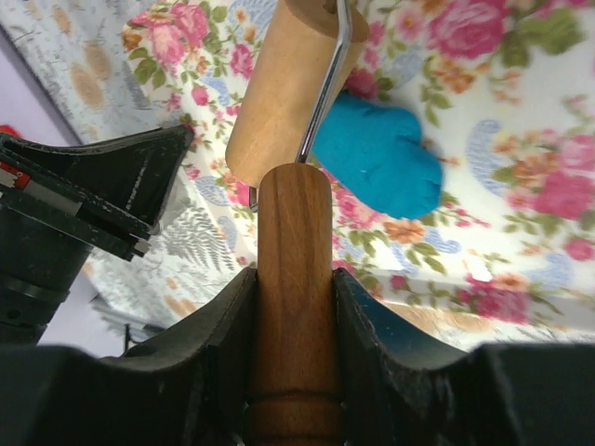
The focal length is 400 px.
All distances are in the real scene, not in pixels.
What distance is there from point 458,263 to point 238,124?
0.495 ft

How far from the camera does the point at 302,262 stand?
123mm

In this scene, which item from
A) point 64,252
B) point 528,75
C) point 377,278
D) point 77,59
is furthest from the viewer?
point 77,59

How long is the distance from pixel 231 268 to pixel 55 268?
18.2 cm

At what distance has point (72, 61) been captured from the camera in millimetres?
340

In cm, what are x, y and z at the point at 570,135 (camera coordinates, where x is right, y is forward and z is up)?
(11.5, 16.8, 3.7)

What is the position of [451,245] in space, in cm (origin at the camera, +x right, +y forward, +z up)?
(9.0, 23.4, -1.3)

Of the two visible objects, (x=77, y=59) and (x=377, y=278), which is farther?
(x=77, y=59)

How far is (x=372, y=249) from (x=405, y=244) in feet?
0.085

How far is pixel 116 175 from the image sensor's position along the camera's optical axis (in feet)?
0.841

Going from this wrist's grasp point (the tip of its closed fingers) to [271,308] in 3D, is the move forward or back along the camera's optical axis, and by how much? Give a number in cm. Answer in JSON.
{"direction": "back", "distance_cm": 3.2}

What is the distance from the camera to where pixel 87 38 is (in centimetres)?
30.9

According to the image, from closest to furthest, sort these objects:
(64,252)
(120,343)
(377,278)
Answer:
(64,252)
(377,278)
(120,343)

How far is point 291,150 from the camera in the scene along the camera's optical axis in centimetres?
19.6

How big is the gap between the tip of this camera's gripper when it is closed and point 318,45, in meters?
0.088

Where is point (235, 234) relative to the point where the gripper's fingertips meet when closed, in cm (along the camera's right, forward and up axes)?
(-5.4, 20.6, 1.0)

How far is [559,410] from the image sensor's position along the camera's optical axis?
0.030 m

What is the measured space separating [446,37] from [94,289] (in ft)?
2.723

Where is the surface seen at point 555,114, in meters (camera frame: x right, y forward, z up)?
(0.107, 0.166, 0.045)

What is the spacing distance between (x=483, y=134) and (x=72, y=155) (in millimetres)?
225

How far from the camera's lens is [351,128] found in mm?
215

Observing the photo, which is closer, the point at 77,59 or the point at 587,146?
the point at 587,146

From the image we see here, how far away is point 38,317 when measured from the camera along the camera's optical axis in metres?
0.231

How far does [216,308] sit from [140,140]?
0.203m

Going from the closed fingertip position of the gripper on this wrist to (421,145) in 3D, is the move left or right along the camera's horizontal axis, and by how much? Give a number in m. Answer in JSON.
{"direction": "right", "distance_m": 0.064}

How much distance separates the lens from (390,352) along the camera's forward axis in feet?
0.235

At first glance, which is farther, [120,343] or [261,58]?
[120,343]
